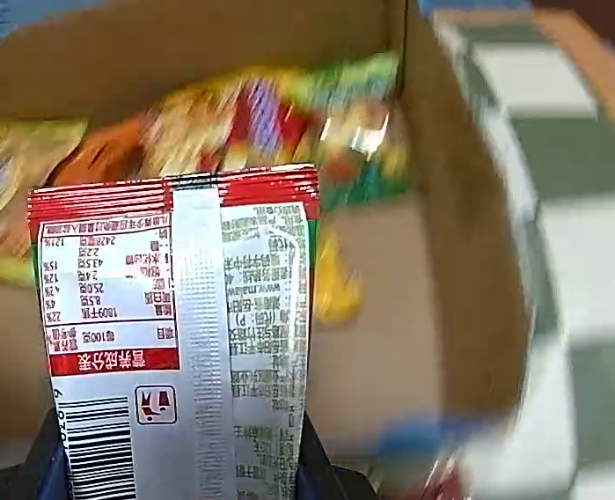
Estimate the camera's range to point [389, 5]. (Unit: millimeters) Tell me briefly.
From the lens, point [389, 5] is about 300 mm away.
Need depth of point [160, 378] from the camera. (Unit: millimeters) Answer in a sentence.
From the look of it, point [160, 378] is 93 mm from the camera.
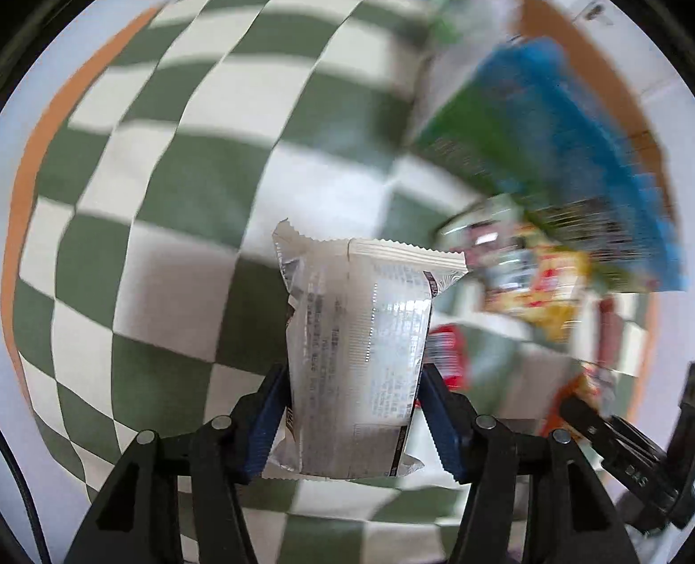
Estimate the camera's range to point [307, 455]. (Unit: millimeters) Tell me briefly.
From the lens, point [307, 455] is about 88 mm away.
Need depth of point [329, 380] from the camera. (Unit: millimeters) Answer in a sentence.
From the look of it, point [329, 380] is 84 mm from the camera.
